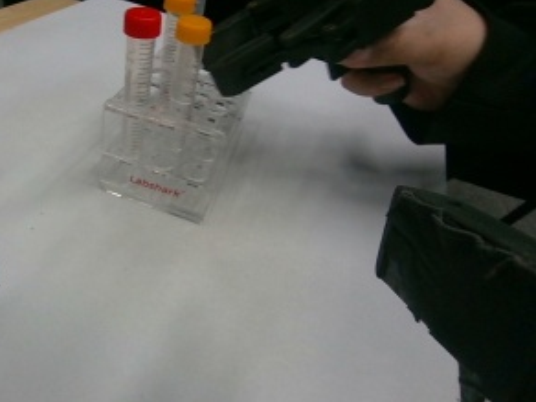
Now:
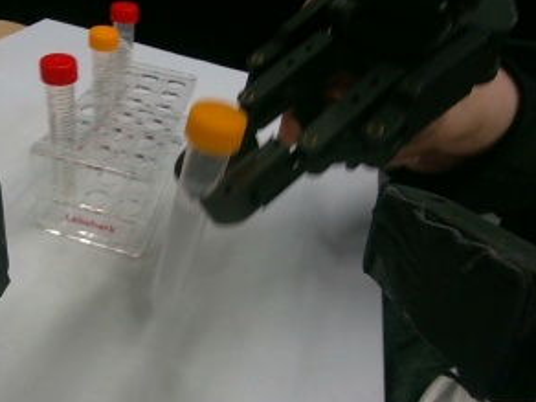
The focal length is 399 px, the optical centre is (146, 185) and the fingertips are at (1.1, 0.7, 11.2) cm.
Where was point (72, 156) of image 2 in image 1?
[144, 115]
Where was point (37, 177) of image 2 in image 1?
[106, 134]
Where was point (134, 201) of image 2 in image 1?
[202, 165]
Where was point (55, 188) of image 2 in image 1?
[123, 147]
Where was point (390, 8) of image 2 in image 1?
out of view
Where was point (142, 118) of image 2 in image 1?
[212, 85]
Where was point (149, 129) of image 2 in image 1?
[220, 96]
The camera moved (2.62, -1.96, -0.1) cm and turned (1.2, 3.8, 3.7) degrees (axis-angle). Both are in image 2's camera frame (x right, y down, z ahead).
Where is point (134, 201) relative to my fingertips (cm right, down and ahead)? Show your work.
Same point in image 1: (202, 165)
Lens distortion: small
Without the rotation = (202, 165) rotated by (-1.2, -3.8, -3.7) degrees = (174, 171)
Shift in x = 174 − 134 = 40 px
Pixels from centre = 174 − 146 = 28 px
Depth = (focal length × move right − pixels from centre × move ahead) / shift = (399 × 2.62 − 28 × (-0.1)) / 40 = (1045.38 − (-2.8)) / 40 = 1048.18 / 40 = 26.2 cm
Right of the camera = (x − centre x) × depth / focal length = (134 − 146) × 26.2 / 399 = -0.8 cm
Down from the camera = (y − centre y) × depth / focal length = (201 − 185) × 26.2 / 399 = 1.1 cm
From the fingertips = (right, down, depth) − fingertips = (-0.8, 1.1, 26.2) − (1.1, 0.7, 11.2) = (-1.9, 0.4, 15.0) cm
Is that point where the fingertips would close? no
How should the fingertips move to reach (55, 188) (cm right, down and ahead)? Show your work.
Same point in image 1: (123, 147)
Lens distortion: small
Without the rotation = (123, 147) rotated by (-1.2, -3.8, -3.7) degrees = (94, 158)
Shift in x = 94 − 55 = 39 px
Pixels from centre = 94 − 146 = -52 px
Depth = (focal length × move right − pixels from centre × move ahead) / shift = (399 × 2.62 − (-52) × (-0.1)) / 39 = (1045.38 − 5.2) / 39 = 1040.18 / 39 = 26.7 cm
Right of the camera = (x − centre x) × depth / focal length = (55 − 146) × 26.7 / 399 = -6.1 cm
Down from the camera = (y − centre y) × depth / focal length = (188 − 185) × 26.7 / 399 = 0.2 cm
From the fingertips = (right, down, depth) − fingertips = (-6.1, 0.2, 26.7) − (1.1, 0.7, 11.2) = (-7.2, -0.5, 15.5) cm
Is that point where the fingertips would close? no
